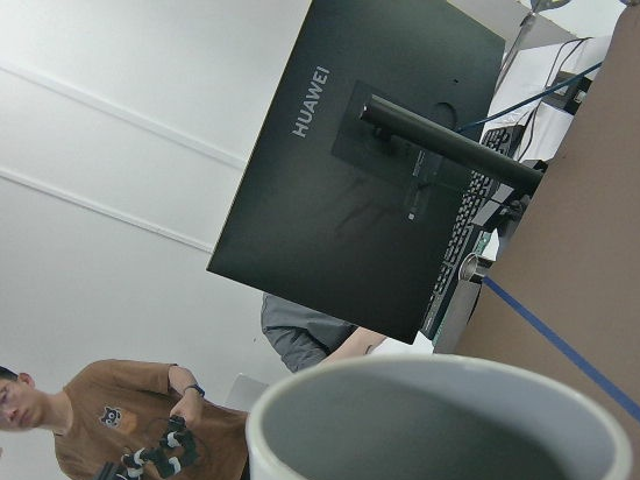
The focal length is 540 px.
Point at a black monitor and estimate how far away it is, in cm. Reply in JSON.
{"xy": [338, 227], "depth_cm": 75.2}
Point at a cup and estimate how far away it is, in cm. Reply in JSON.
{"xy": [389, 457], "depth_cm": 17.3}
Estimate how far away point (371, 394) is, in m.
0.165
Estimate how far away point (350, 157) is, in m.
0.762
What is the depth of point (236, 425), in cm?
194.2
